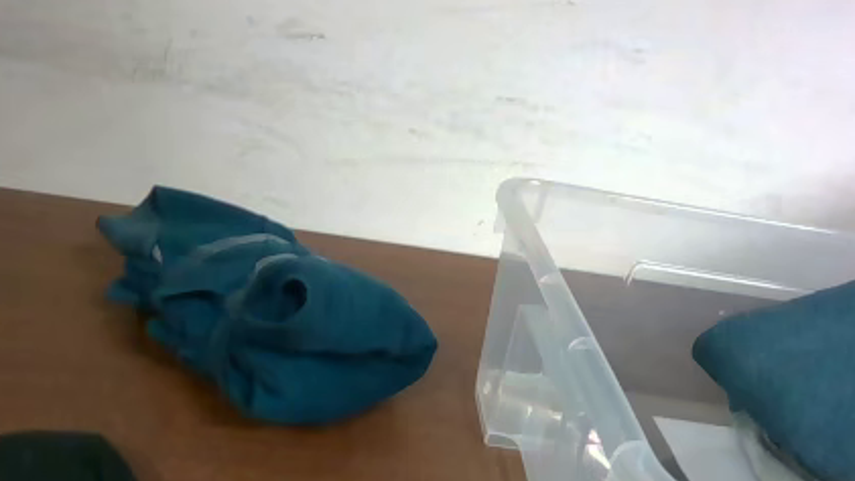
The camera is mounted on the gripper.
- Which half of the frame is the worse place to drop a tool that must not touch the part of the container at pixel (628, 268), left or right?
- Right
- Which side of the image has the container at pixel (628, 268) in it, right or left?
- Right
